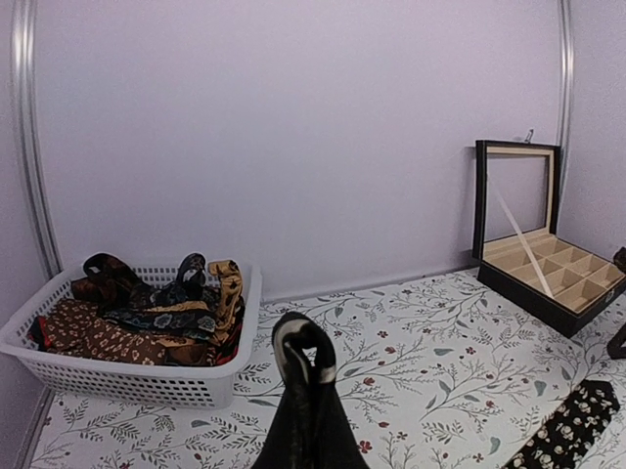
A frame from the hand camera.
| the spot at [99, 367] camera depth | 10.7 in |
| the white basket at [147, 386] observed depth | 12.2 in |
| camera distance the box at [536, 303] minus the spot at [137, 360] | 8.1 in |
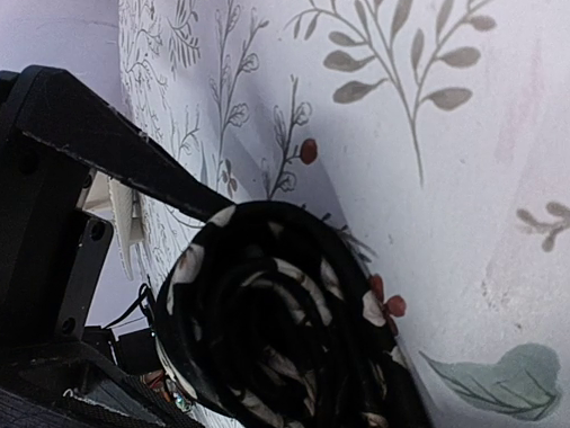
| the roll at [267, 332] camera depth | 3.2 in |
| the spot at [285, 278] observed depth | 3.2 in |
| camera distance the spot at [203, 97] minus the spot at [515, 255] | 4.2 in |
